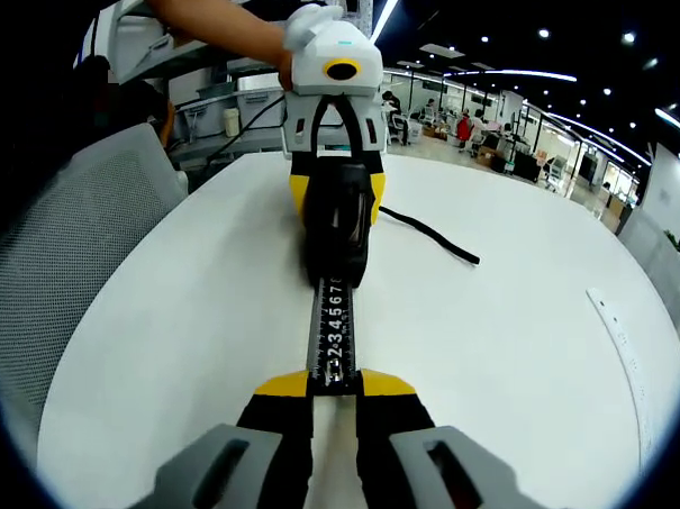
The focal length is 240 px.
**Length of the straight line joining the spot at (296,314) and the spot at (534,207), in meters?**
0.530 m

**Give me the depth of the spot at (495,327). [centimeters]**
15.5 cm

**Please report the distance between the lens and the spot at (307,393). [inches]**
3.2 in

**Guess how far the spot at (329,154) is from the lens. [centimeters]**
49.9 cm

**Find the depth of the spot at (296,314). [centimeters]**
16.4 cm

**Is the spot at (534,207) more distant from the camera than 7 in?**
yep

